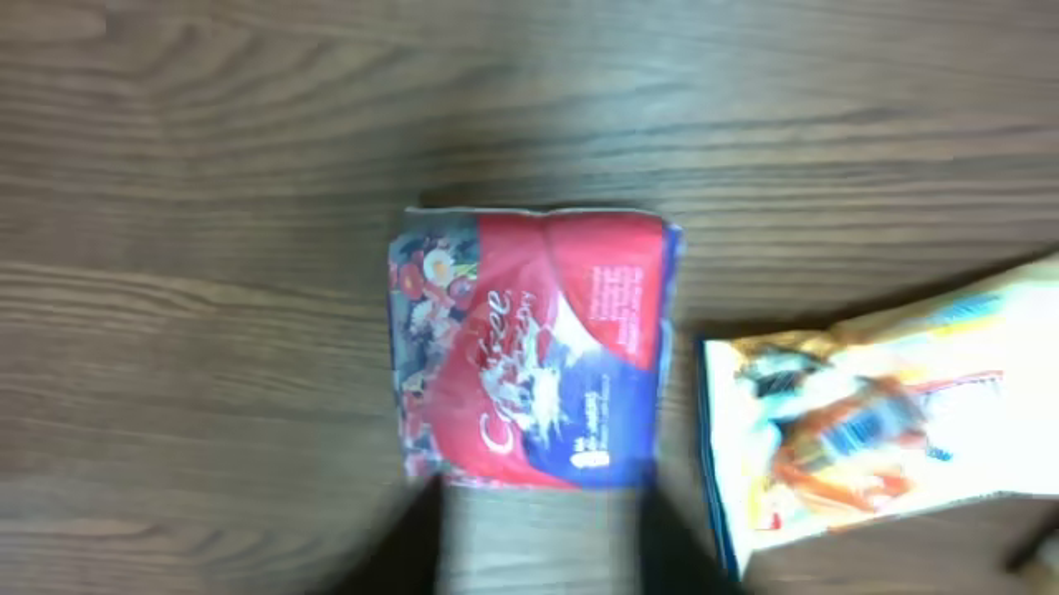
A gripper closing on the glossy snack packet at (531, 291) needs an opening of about 12.0 centimeters.
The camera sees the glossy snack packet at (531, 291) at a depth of 22.1 centimeters.
